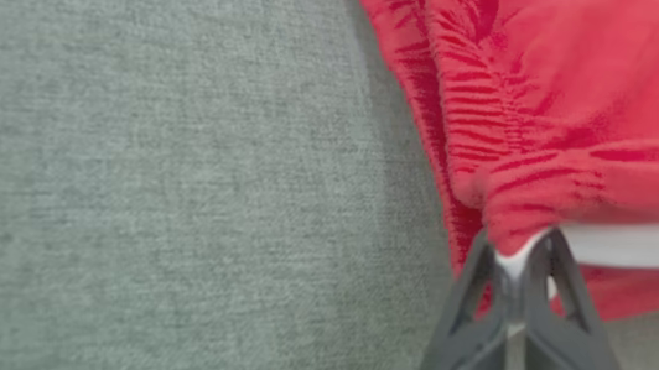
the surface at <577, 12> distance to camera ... 6.5 in
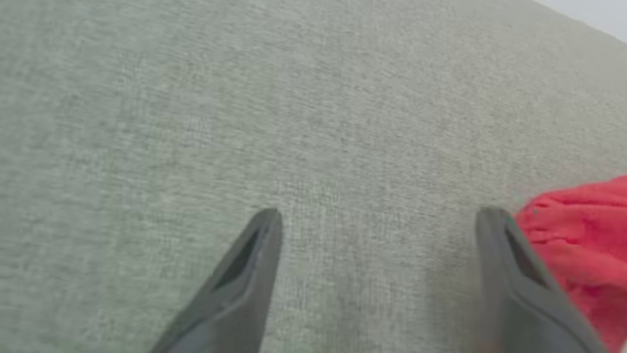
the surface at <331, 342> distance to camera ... 5.6 in
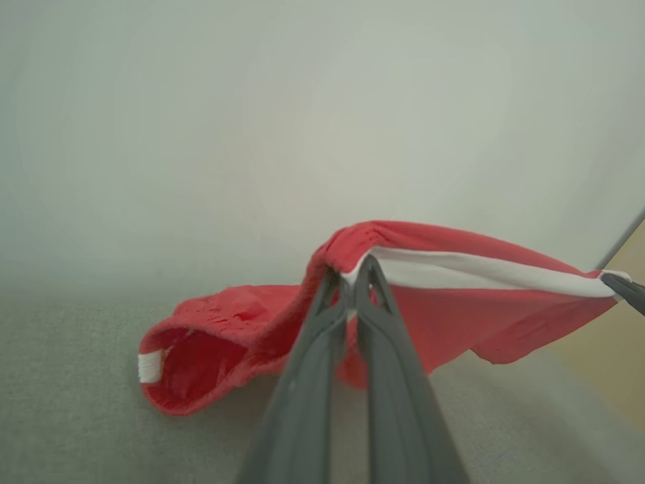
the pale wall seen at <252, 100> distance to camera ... 15.6 in
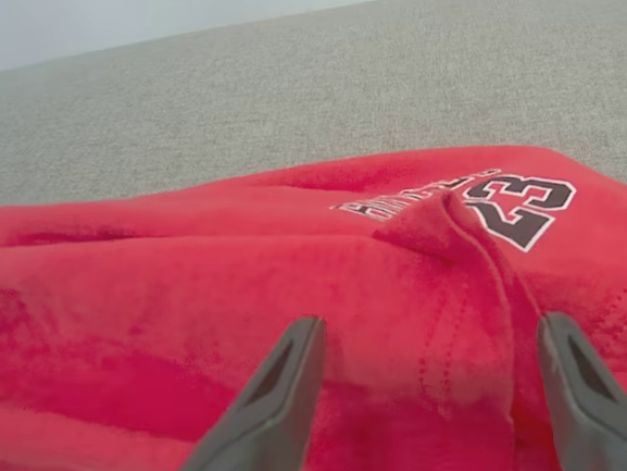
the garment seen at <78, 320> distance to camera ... 6.2 in
